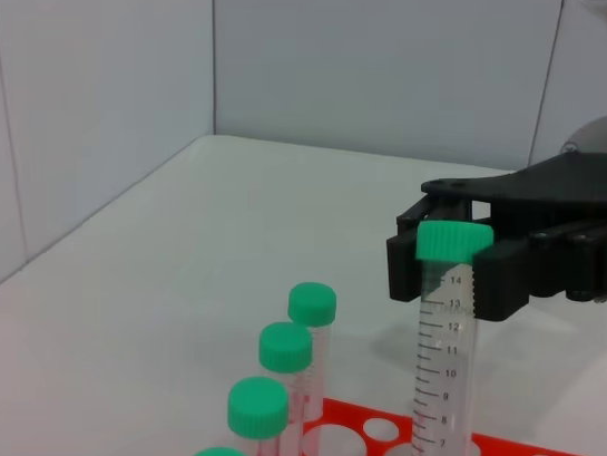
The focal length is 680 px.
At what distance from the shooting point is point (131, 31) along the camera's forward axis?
62.2 centimetres

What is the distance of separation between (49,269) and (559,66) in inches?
21.90

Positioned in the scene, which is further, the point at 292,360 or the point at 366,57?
the point at 366,57

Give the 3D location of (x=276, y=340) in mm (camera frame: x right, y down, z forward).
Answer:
(-10, 42, 254)

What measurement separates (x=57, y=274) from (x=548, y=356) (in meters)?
0.35

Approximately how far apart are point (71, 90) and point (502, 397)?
39.5 cm

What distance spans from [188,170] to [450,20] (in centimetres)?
32.5

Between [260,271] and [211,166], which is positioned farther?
[211,166]

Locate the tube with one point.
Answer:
(443, 391)

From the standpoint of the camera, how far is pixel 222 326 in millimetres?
462

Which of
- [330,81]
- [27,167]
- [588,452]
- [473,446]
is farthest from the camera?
[330,81]

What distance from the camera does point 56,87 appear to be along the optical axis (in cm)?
52.5

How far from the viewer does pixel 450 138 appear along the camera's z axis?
0.79 metres

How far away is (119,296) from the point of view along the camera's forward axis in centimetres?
48.9

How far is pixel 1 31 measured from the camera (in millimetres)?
456

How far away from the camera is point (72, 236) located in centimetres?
56.8

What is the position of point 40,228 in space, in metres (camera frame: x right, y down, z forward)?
(-0.207, 0.000, 0.533)

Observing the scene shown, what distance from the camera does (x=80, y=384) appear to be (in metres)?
0.40
